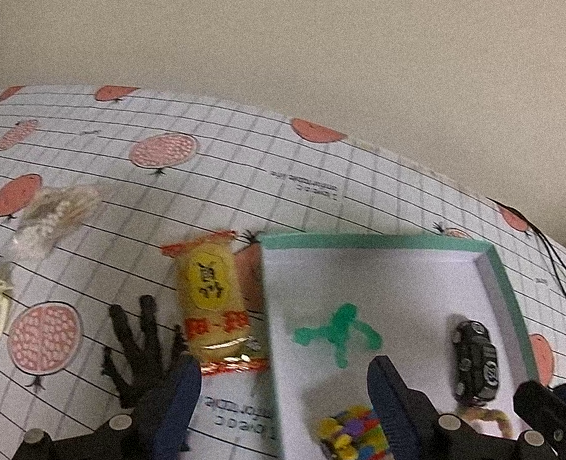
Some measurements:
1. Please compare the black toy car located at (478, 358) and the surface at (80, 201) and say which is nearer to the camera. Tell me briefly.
The black toy car located at (478, 358) is closest.
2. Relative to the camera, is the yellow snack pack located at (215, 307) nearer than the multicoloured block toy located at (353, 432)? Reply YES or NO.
NO
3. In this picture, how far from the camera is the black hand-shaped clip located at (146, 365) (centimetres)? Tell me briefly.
I'd estimate 16.0 centimeters.
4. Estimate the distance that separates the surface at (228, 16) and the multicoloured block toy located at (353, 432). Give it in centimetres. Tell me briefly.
It's about 44.2 centimeters.
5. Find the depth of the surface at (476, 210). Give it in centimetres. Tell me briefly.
The surface at (476, 210) sits about 33.5 centimeters away.
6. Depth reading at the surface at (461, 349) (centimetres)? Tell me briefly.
20.5 centimeters, roughly.
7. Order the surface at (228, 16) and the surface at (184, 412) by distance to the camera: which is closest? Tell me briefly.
The surface at (184, 412) is in front.
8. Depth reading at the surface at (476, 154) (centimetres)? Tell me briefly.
The camera is 37.2 centimeters from the surface at (476, 154).
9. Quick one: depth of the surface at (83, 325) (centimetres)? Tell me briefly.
The camera is 18.5 centimeters from the surface at (83, 325).
